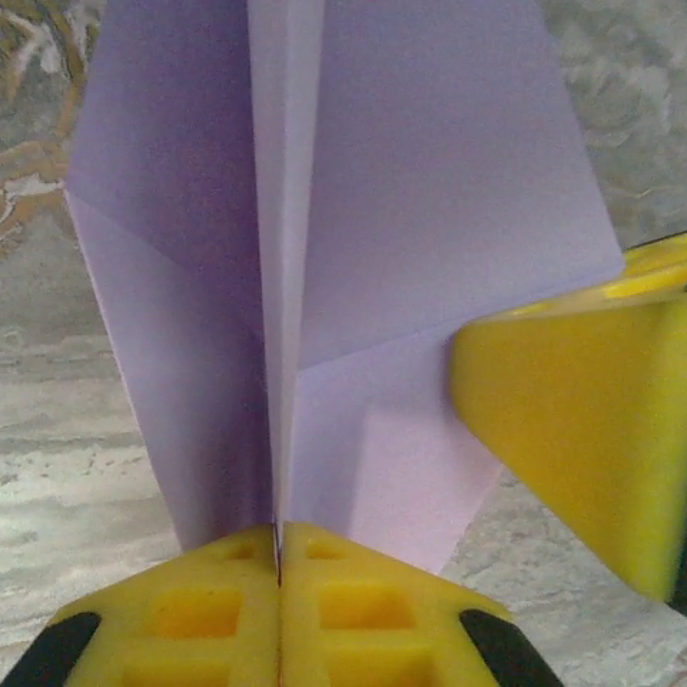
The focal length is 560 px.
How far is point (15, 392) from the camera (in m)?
0.10
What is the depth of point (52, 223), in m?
0.10
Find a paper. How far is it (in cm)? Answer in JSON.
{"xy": [317, 185], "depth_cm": 8.9}
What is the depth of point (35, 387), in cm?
10.3
